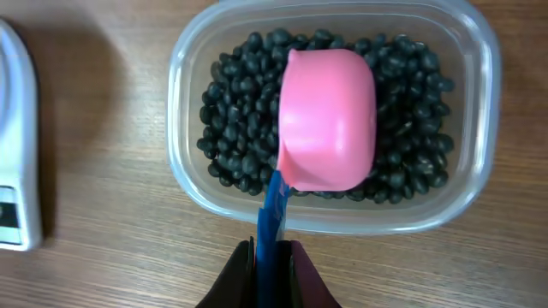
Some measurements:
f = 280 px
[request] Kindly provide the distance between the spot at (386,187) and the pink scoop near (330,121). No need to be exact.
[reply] Estimated: 2 inches.
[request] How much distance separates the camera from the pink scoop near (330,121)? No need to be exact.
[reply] Its depth is about 5 inches.
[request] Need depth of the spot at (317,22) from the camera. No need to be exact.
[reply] The spot at (317,22) sits about 6 inches away.
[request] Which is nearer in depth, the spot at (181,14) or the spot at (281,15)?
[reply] I'd say the spot at (281,15).
